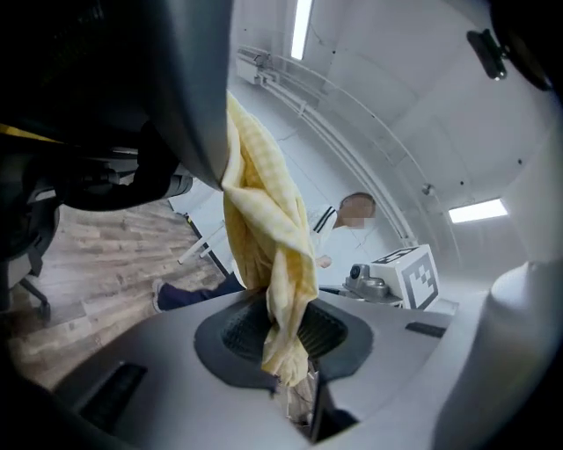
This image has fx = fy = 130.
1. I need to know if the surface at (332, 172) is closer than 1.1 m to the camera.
no
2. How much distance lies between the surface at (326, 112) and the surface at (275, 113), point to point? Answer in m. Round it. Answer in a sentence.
In the real scene, the surface at (326, 112) and the surface at (275, 113) are separated by 1.1 m, point to point.
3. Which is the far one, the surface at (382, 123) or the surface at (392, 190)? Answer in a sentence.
Comparing the surface at (382, 123) with the surface at (392, 190), the object at greater depth is the surface at (392, 190).
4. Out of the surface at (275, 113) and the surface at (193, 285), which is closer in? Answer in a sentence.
Of the surface at (275, 113) and the surface at (193, 285), the shallower in depth is the surface at (193, 285).
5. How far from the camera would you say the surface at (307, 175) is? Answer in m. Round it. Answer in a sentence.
From the lens, the surface at (307, 175) is about 2.2 m away.
